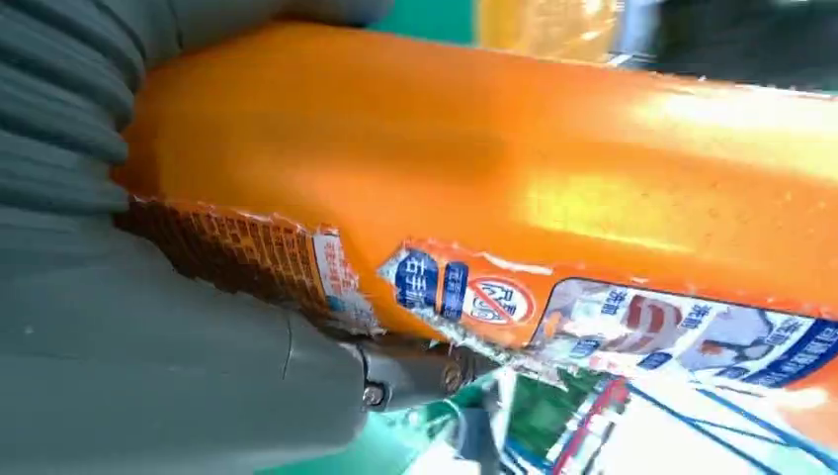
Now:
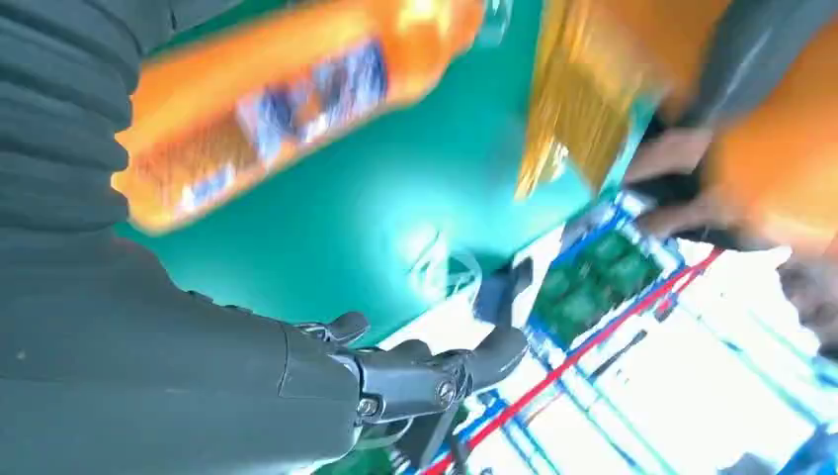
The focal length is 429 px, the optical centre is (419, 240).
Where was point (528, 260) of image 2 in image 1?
[495, 386]
